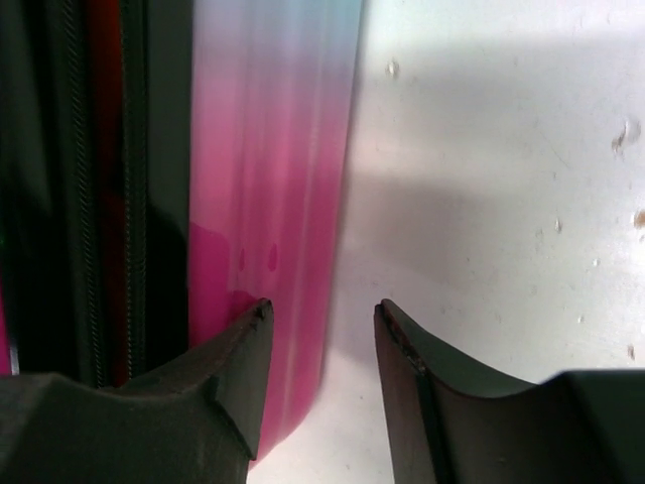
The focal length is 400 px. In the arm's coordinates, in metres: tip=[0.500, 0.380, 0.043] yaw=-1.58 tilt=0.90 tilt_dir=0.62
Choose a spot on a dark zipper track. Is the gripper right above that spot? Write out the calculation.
Dark zipper track: at (131, 75)
Going straight down, the gripper lands at: (385, 280)
Gap right in the picture ≈ -0.010 m
Gap up in the picture ≈ 0.072 m
Picture right, in the arm's axes = (cos(yaw), sin(yaw)) = (cos(-1.58), sin(-1.58)) = (-0.009, -1.000)
Picture up, in the arm's axes = (-sin(yaw), cos(yaw)) = (1.000, -0.009)
Move = gap right * picture right + gap up * picture up = -0.010 * (-0.009, -1.000) + 0.072 * (1.000, -0.009) = (0.072, 0.009) m
New position = tip + move = (0.500, 0.380) + (0.072, 0.009) = (0.572, 0.389) m
Distance to move = sqrt(0.072^2 + 0.009^2) = 0.073 m
Lined up (within 0.02 m)? 0.073 >= 0.02, so no
